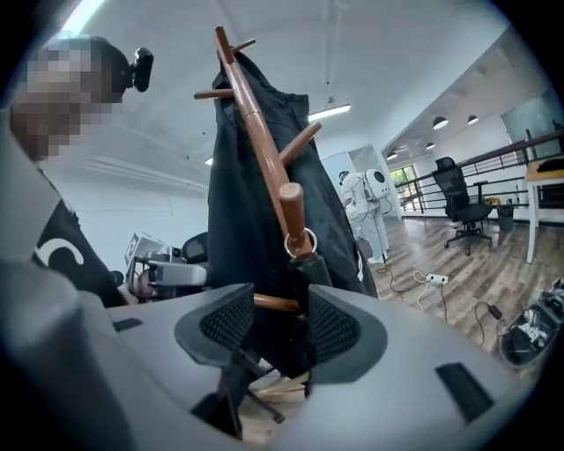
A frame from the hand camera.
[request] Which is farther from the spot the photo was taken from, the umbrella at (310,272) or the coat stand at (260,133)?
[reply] That would be the coat stand.
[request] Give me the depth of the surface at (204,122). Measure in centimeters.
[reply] 234.8 centimeters from the camera.
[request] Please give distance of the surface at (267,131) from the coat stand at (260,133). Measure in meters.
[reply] Just about 0.011 meters.
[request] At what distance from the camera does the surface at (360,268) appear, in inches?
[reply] Roughly 7.5 inches from the viewpoint.
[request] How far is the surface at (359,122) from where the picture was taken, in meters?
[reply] It's about 3.002 meters away.
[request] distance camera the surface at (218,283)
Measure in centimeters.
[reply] It's about 22.2 centimeters away.
